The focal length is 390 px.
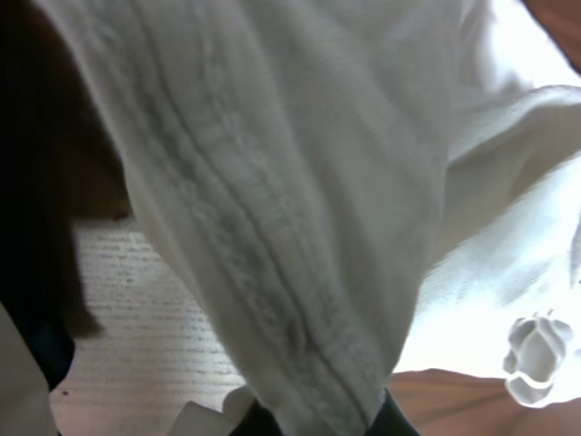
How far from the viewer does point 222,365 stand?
0.214 m

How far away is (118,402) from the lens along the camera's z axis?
0.210 m

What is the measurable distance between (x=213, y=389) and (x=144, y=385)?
0.036 m

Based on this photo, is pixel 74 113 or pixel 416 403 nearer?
pixel 74 113

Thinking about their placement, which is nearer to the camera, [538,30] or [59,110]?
[59,110]

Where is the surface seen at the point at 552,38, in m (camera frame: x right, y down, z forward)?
(0.125, -0.086, 0.178)

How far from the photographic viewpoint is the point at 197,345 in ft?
0.677

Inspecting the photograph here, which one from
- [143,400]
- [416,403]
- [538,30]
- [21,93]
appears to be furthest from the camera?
[416,403]

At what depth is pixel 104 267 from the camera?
18.0 cm

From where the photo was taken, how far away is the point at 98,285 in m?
0.183

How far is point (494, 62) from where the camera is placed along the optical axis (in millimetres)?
174

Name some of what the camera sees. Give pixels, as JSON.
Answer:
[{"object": "stitched hem", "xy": [225, 242]}]

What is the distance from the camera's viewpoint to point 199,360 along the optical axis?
210 millimetres

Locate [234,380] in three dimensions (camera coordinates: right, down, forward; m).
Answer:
(-0.031, 0.091, 0.220)

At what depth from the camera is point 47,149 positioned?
158 millimetres

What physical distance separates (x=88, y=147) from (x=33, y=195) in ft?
0.100

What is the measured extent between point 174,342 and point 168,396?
0.121ft
